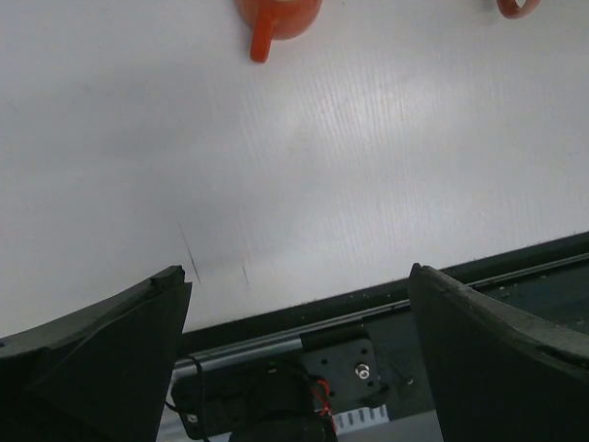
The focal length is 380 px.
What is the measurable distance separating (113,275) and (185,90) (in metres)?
0.166

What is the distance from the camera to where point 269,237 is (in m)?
0.330

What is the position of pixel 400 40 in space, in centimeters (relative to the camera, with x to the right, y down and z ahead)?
(8.2, -14.0, 29.5)

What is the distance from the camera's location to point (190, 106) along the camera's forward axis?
0.295 metres

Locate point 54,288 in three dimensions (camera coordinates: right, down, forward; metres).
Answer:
(-0.205, 0.058, 0.327)

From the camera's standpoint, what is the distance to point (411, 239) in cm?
34.2

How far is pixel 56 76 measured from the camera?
28.2 cm

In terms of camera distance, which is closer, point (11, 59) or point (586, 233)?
point (11, 59)

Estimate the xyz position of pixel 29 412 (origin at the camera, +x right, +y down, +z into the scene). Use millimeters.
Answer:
(-45, 32, 64)

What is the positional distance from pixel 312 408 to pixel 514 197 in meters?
0.277

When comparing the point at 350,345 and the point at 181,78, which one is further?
the point at 350,345

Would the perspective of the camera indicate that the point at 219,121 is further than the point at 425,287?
Yes

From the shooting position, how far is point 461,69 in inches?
12.00

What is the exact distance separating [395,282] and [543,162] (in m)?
0.170

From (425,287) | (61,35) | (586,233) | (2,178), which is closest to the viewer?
(425,287)

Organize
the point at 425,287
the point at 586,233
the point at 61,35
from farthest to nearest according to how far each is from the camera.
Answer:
the point at 586,233
the point at 61,35
the point at 425,287

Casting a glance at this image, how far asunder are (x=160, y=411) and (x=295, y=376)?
265 mm

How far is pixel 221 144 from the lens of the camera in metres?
0.305

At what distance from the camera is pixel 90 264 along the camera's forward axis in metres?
0.323

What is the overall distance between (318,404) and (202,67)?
1.084ft

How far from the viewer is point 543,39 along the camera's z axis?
0.304 m

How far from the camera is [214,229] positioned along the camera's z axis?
0.324 metres
